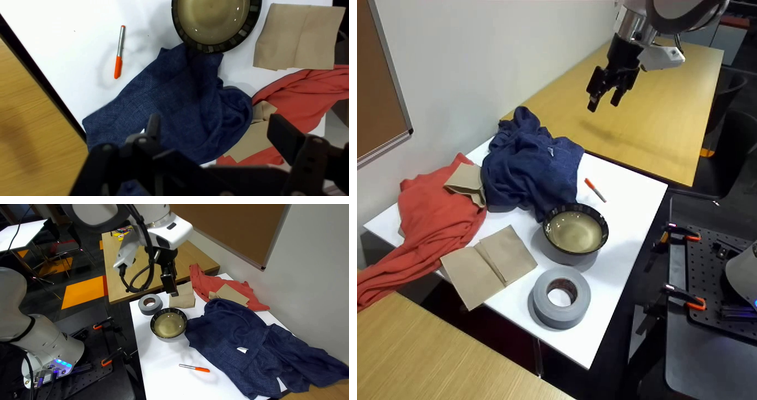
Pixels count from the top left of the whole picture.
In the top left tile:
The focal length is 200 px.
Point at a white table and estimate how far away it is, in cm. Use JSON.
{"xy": [73, 63], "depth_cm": 50.1}
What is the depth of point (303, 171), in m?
0.08
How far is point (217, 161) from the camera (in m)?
0.68
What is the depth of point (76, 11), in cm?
44.8
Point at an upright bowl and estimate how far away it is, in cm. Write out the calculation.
Position in the image: (212, 23)
Opposite edges: (174, 26), (254, 26)
Span in pixels = 254 - 174 = 80 px
Actual span ≈ 18.9 cm
Distance from the camera = focal length * actual span / span in pixels = 200 * 18.9 / 80 = 47.2 cm
